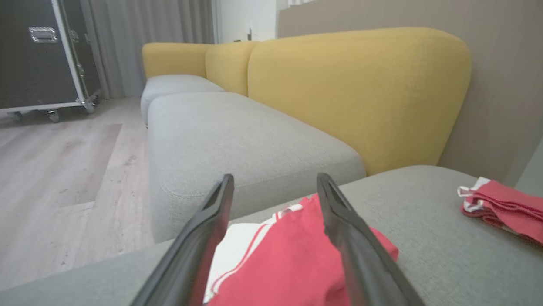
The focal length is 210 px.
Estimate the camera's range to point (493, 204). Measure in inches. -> about 10.8 inches
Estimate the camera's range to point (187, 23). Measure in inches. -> about 113.3 inches
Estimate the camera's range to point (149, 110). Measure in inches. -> about 43.5 inches
